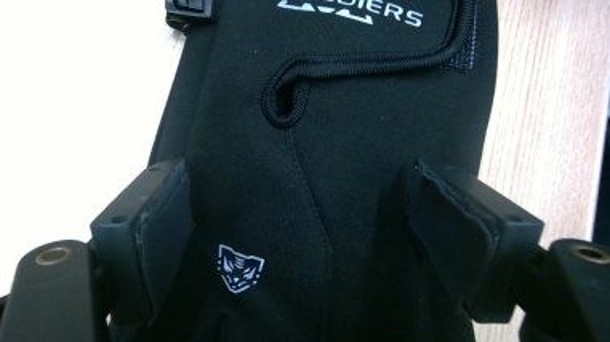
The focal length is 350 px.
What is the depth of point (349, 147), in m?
0.093
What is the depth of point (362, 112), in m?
0.095
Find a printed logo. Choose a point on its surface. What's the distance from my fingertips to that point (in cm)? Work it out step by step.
Where the fingertips would meet: pixel (292, 175), depth: about 10.8 cm
Printed logo: pixel (240, 267), depth: about 9.3 cm
Forward = object depth - fingertip depth = 9.3 - 10.8 = -1.5 cm
Right of the fingertips: about -1.4 cm
Down from the fingertips: about 2.5 cm
Straight-line distance = sqrt(forward^2 + right^2 + down^2) = sqrt((-1.5)^2 + (-1.4)^2 + 2.5^2) = 3.2 cm
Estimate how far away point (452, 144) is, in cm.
10.3
